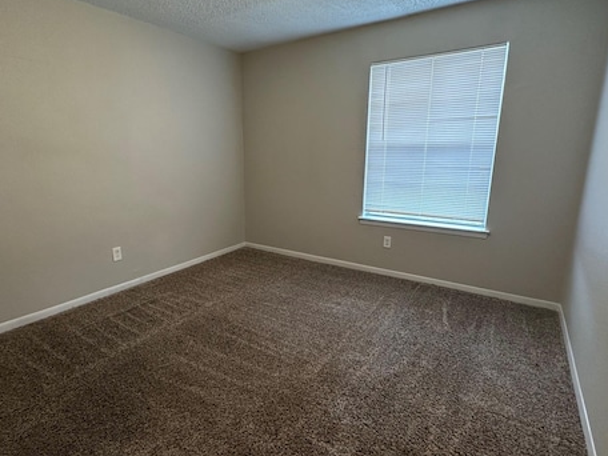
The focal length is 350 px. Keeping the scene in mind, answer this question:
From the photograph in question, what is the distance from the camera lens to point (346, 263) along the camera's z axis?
3845mm

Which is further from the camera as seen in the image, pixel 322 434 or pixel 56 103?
pixel 56 103

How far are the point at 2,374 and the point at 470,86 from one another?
12.6 feet

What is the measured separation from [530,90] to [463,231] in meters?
1.17

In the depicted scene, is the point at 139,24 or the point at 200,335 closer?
the point at 200,335

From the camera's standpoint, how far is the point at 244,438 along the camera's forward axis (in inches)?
62.7

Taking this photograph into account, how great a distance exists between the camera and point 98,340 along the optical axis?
230cm

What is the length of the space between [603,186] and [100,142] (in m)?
3.41

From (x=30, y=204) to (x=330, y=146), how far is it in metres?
2.68

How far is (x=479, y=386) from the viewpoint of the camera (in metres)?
2.03

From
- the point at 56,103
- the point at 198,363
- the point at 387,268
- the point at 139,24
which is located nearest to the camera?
the point at 198,363

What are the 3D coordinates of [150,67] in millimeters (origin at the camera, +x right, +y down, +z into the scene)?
(-1394, -1443, 3064)

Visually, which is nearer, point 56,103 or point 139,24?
point 56,103

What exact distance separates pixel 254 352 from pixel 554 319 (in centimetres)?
223

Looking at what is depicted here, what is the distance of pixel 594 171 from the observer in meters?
2.37

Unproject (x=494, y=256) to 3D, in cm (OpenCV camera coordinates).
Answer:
(157, 24, 309)

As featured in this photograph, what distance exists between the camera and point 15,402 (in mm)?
1728

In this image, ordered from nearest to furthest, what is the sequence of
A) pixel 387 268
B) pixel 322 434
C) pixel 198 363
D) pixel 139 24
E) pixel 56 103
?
pixel 322 434, pixel 198 363, pixel 56 103, pixel 139 24, pixel 387 268

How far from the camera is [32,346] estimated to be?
2.20 m

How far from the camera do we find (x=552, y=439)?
169 cm

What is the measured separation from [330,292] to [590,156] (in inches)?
83.1

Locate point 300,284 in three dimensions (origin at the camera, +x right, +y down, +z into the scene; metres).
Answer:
(-0.05, 0.53, 3.34)

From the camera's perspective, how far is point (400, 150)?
133 inches
